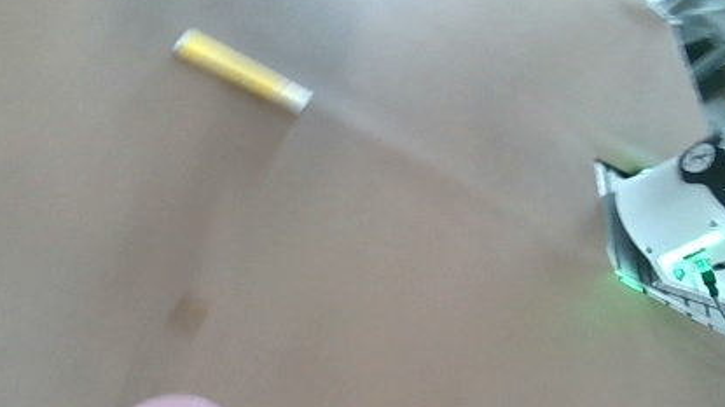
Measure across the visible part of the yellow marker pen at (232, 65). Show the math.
Physical size ≈ 13.5 cm
Endpoints: (178, 38), (306, 103)
Size in pixels = √((306 − 178)² + (103 − 38)²) = 144 px
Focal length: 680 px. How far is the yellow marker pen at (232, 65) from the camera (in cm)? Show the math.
Depth = focal length × physical size / size in pixels = 680 × 13.5 / 144 = 63.8 cm
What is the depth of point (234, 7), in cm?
69.0
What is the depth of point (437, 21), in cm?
87.4
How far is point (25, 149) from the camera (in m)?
0.499
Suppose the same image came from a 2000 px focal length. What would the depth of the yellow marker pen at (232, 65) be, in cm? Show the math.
Depth = focal length × physical size / size in pixels = 2000 × 13.5 / 144 = 187.5 cm
